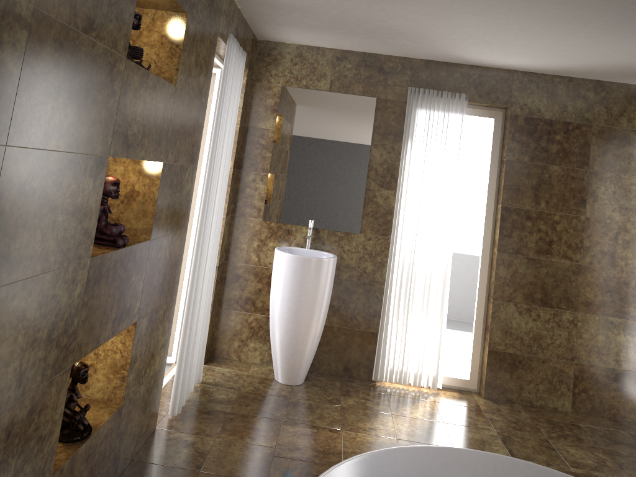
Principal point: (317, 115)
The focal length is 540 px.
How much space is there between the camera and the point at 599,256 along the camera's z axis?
4057 mm

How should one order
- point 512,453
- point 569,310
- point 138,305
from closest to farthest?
point 138,305
point 512,453
point 569,310

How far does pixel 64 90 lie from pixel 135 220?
3.48 feet

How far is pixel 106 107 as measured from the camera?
72.3 inches

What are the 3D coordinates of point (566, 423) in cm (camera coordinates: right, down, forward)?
(172, 214, 372)

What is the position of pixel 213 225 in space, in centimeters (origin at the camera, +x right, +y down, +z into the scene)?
(-68, 71, 348)

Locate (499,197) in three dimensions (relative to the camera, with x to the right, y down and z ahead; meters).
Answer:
(1.42, 0.64, 4.21)

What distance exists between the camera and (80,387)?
7.79 feet

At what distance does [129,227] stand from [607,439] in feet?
11.2

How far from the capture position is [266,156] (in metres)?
4.27

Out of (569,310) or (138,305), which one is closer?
(138,305)

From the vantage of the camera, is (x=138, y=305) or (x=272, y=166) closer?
(x=138, y=305)

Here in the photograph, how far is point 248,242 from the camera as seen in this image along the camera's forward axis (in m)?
4.19

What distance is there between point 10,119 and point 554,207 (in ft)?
12.7

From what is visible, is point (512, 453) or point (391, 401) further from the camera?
point (391, 401)

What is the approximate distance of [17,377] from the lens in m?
1.50

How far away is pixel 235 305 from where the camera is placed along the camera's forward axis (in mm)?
4134

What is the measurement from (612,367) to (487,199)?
4.87ft

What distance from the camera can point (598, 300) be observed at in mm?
4021

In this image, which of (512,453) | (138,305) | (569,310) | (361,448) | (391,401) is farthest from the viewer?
(569,310)

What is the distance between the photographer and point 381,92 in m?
4.28

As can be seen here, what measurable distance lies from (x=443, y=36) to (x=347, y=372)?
2.58 metres

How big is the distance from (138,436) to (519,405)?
9.06 feet
